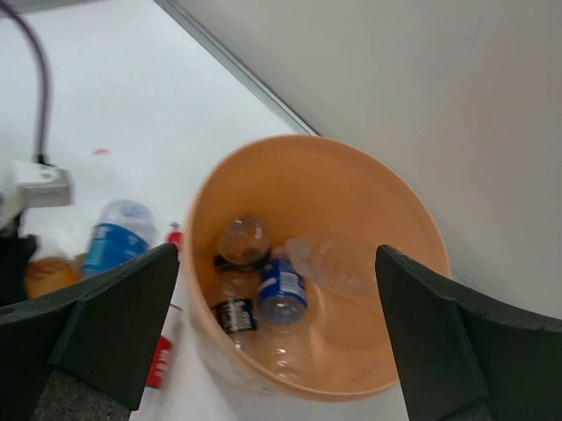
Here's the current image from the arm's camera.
The approach depth from the fingertips to the blue label @ (282, 281) is about 0.132 m.
The lateral move that lines the hand up with the red label @ (162, 364) is 0.135 m to the left.
Measured from the fingertips, the bottle @ (338, 265) is 0.322 m away.
